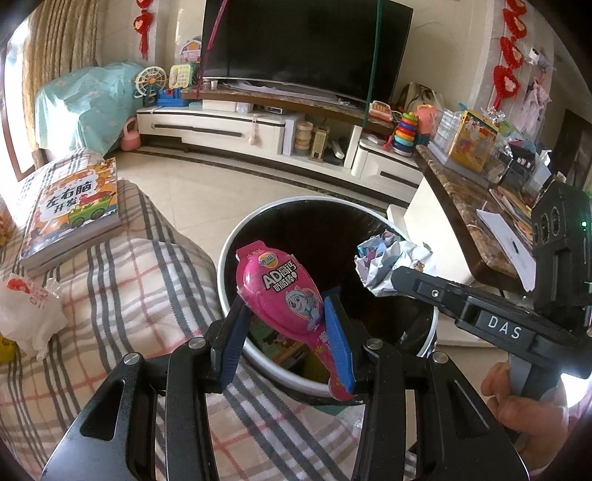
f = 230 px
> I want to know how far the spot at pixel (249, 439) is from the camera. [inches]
roughly 4.1 in
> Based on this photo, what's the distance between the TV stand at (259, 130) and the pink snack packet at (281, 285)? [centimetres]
roughly 122.7 cm
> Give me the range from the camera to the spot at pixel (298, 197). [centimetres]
roughly 24.6 cm
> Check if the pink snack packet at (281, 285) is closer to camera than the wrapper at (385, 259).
yes
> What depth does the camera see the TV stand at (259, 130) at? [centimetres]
roughly 114.9 cm
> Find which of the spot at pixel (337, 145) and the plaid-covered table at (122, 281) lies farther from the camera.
the spot at pixel (337, 145)
